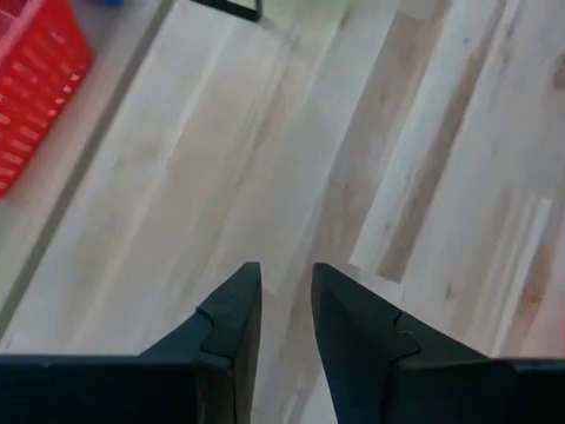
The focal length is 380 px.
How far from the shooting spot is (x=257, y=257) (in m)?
0.32

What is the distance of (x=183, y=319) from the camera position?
12.19 inches

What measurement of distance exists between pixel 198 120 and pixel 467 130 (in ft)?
0.77

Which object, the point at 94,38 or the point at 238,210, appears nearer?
the point at 94,38

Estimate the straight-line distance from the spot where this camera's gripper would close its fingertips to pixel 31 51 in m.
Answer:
0.14

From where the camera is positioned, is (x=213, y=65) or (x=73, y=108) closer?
(x=73, y=108)

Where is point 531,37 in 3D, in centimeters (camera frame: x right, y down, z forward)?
(21.8, -15.4, 34.8)

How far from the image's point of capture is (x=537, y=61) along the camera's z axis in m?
0.34

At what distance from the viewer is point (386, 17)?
35.4 centimetres

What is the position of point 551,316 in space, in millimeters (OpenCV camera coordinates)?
(208, 81, 306)

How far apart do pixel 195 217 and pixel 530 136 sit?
0.29 metres

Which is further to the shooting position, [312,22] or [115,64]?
[312,22]

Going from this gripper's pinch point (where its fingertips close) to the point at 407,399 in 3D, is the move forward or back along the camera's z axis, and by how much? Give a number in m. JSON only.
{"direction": "back", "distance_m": 0.054}

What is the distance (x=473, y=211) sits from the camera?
32.1cm

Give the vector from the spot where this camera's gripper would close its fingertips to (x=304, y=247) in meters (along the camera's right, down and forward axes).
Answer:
(0.014, 0.010, 0.208)

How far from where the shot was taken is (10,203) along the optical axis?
181 mm

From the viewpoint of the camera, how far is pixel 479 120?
0.34 m

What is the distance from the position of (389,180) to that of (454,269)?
88 millimetres

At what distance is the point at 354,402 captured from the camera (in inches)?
2.95

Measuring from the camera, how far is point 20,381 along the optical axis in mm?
32

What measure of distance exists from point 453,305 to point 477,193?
0.308 feet

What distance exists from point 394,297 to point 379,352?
262 millimetres

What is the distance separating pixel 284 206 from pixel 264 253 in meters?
0.04

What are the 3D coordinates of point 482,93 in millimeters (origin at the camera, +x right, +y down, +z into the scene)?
(172, -102, 339)

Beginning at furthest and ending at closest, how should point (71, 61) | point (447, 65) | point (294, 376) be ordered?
point (447, 65) → point (294, 376) → point (71, 61)

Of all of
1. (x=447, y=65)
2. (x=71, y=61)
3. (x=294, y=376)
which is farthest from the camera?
(x=447, y=65)

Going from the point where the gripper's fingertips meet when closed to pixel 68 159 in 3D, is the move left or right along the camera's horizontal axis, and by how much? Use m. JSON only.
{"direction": "left", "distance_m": 0.111}
